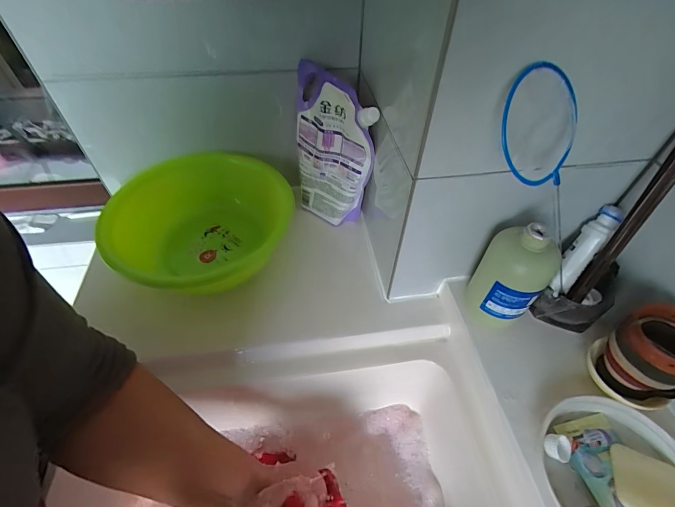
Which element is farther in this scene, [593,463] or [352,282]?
[352,282]

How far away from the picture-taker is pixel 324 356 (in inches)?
19.06

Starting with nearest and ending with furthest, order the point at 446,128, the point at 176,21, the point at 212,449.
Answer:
the point at 446,128 → the point at 212,449 → the point at 176,21

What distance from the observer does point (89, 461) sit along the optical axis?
0.327m

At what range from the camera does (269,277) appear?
80.4 centimetres

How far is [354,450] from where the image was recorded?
539 millimetres

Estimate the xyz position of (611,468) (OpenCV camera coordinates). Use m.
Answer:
(0.279, 0.218, 0.347)

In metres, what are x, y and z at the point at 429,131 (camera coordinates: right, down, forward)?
(0.087, -0.114, 0.321)

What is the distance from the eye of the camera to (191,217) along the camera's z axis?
0.603 meters

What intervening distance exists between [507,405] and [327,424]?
0.282 metres

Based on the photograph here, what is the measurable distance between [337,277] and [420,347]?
0.311 m

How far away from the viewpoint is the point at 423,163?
1.139ft

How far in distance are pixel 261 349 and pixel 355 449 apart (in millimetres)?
228

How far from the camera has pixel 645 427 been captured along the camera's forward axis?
365 mm

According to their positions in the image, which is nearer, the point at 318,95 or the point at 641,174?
the point at 641,174

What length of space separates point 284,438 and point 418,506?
0.215 metres

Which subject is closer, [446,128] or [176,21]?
[446,128]

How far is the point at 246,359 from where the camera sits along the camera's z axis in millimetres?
479

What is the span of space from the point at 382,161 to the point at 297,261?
31.8 cm

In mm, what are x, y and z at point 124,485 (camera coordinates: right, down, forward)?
(-209, 228, 335)

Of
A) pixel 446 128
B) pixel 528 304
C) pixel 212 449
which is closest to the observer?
pixel 446 128

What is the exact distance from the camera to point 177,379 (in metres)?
0.460

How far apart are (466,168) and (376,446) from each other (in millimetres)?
440
